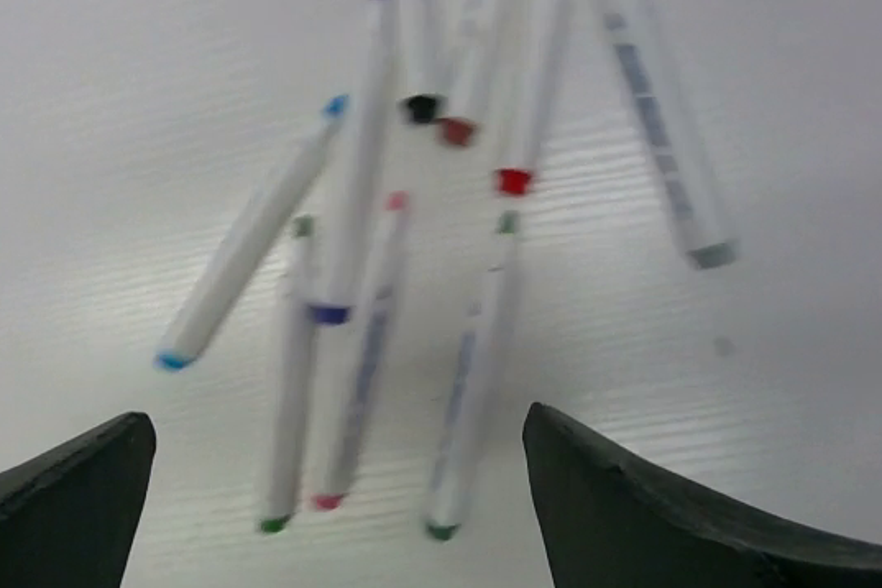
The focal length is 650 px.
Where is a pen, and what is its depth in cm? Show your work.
Pixel: (252, 235)
Opposite edges: (166, 369), (342, 95)
Size in pixels = √((342 − 166)² + (369 − 95)²) = 326 px
Real size ≈ 11.5 cm
Depth = focal length × real size ÷ size in pixels = 650 × 11.5 ÷ 326 = 22.9 cm
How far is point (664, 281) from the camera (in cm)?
19.8
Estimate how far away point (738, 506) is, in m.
0.088
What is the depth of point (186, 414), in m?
0.241
